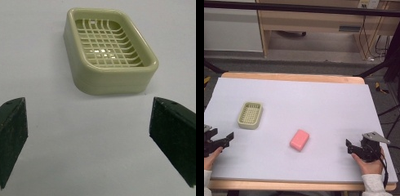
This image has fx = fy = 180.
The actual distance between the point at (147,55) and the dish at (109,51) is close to 4 centimetres.
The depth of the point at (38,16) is 25 centimetres.
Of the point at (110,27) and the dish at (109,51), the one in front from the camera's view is the dish at (109,51).
